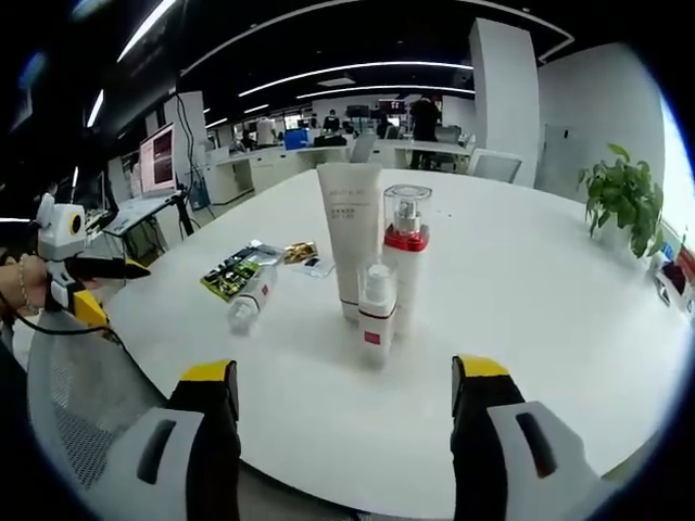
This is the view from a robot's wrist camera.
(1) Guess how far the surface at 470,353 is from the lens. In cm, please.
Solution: 22.3
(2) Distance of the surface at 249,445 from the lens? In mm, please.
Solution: 153
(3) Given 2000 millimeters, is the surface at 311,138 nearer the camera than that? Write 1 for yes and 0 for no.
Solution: 0
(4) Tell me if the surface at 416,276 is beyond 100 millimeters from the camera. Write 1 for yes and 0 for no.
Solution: 1
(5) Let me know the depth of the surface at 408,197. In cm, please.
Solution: 17.9
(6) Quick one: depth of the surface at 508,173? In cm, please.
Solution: 103.3
